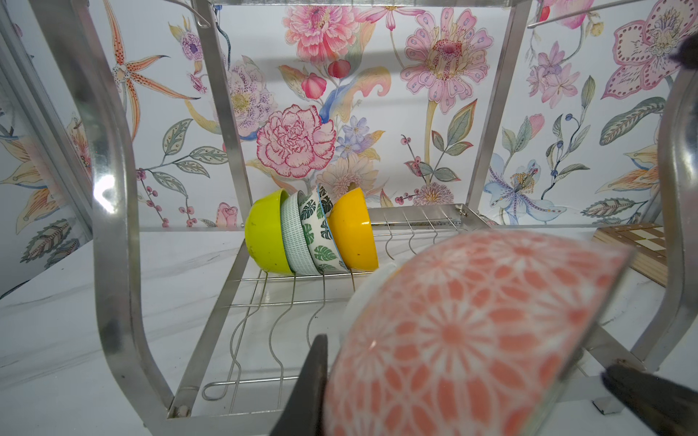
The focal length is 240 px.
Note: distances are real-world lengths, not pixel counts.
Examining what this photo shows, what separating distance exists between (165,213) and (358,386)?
24.72 inches

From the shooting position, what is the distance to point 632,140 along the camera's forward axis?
1.553 ft

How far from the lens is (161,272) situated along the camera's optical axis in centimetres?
39.9

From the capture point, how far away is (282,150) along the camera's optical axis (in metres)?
0.489

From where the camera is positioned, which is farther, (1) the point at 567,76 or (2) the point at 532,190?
(2) the point at 532,190

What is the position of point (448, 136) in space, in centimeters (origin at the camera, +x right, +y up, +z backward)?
(20.3, 13.9, -48.2)

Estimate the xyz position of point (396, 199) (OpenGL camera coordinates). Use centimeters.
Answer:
(11.1, 2.7, -53.4)

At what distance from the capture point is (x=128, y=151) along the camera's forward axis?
149 mm

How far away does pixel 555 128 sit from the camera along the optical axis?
0.472 metres

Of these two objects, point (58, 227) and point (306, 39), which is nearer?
point (306, 39)

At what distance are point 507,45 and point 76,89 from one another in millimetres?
423

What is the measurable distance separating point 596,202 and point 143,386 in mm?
783

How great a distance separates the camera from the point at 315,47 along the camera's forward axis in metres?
0.416

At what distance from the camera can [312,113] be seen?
1.515 feet

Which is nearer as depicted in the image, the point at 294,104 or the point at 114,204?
the point at 114,204

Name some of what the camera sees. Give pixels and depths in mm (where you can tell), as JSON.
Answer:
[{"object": "dish rack", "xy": [113, 233], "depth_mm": 143}, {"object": "lime bowl", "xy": [264, 233], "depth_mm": 290}, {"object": "pink patterned bowl", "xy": [472, 321]}, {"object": "orange-yellow bowl", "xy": [354, 230], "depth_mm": 298}]

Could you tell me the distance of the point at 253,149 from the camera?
0.488 meters

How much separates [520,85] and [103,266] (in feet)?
1.958
